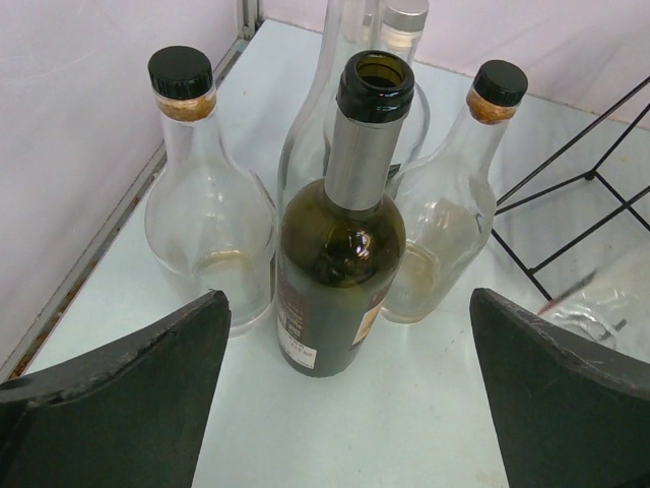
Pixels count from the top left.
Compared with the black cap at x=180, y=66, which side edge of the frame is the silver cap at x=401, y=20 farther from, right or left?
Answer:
left
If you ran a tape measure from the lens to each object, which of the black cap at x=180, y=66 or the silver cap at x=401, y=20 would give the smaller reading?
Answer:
the black cap
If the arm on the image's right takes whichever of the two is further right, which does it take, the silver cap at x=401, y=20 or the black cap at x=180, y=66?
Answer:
the silver cap
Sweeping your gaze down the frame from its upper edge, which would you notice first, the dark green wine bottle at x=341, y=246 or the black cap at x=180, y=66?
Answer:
the black cap
